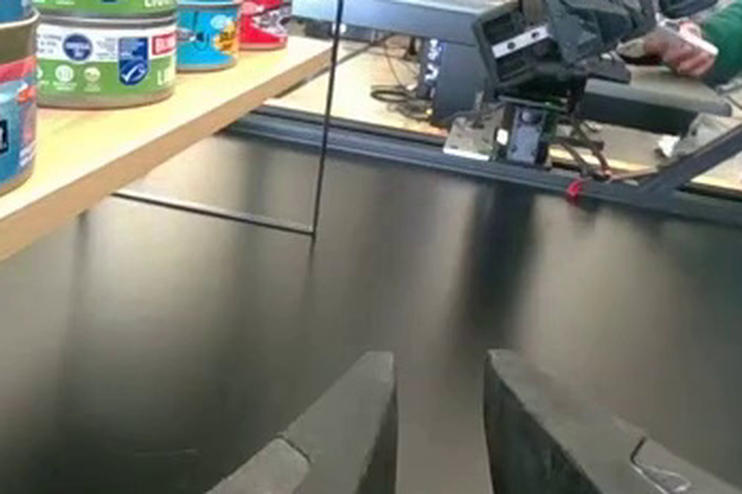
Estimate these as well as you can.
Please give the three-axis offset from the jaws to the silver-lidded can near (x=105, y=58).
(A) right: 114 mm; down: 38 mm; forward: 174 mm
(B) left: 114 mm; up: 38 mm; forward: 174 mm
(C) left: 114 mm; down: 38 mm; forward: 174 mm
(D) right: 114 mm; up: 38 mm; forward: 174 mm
(B)

